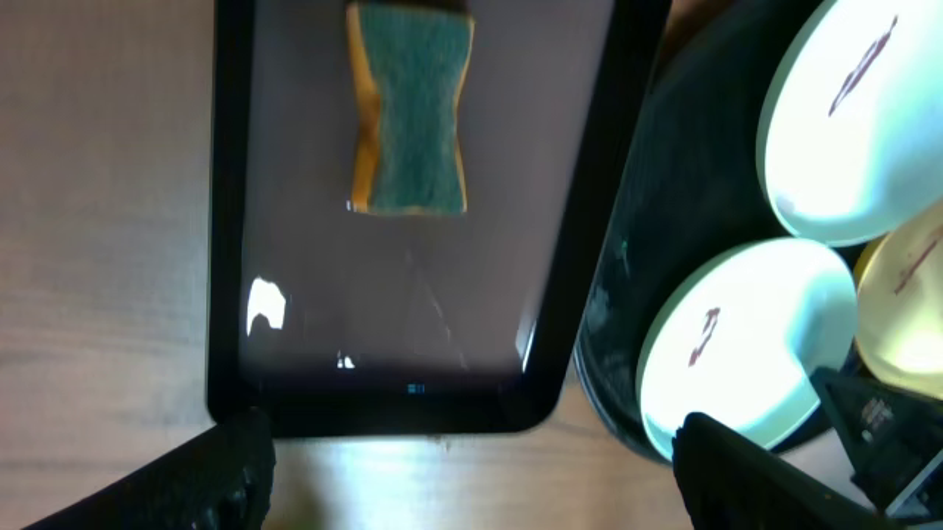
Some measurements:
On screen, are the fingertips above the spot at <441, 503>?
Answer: yes
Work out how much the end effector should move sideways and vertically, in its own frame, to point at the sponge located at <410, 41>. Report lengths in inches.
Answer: 1 in left; 3 in up
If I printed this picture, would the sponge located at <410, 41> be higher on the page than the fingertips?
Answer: yes
